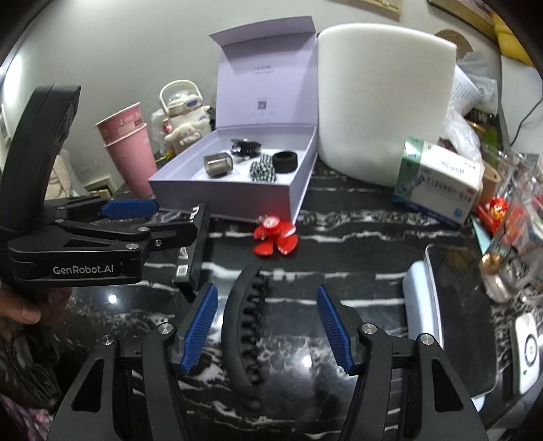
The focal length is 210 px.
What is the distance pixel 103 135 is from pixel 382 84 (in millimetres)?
417

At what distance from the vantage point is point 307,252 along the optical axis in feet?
0.713

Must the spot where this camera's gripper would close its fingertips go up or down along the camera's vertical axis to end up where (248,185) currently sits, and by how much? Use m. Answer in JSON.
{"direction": "up", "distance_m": 0.087}

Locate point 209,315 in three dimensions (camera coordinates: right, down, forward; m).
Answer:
(-0.031, 0.045, 0.103)

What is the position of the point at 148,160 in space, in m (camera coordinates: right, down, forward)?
(-0.206, -0.123, 0.304)

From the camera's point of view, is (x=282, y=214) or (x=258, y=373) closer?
(x=258, y=373)

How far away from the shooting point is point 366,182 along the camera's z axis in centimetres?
30.2

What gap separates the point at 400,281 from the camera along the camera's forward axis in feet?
0.570

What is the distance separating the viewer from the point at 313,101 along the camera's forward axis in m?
0.335

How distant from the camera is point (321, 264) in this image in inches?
8.03

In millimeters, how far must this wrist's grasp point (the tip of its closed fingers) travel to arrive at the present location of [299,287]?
68

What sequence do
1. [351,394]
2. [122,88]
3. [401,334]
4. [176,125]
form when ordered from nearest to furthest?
[351,394] < [401,334] < [176,125] < [122,88]

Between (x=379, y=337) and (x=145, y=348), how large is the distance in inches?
3.61

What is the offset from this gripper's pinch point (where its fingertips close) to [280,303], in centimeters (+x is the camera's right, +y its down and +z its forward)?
(1.0, 2.8, 5.0)

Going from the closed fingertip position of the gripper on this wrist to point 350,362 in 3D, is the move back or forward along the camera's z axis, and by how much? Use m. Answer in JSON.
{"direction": "back", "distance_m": 0.067}

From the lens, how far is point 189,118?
1.213 ft

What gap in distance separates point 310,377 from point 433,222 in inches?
9.76

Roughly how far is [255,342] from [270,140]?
37.5cm

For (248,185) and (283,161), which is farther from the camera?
(283,161)

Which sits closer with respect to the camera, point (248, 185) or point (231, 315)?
point (231, 315)

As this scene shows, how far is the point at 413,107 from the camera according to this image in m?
0.184

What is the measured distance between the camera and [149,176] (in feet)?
1.040

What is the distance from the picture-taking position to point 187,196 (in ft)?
0.890

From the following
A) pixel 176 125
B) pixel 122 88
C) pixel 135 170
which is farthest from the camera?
pixel 122 88

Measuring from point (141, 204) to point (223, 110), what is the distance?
325 mm

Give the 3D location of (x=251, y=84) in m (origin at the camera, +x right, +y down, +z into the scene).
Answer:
(-0.034, -0.308, 0.357)

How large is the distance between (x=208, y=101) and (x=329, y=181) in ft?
1.712
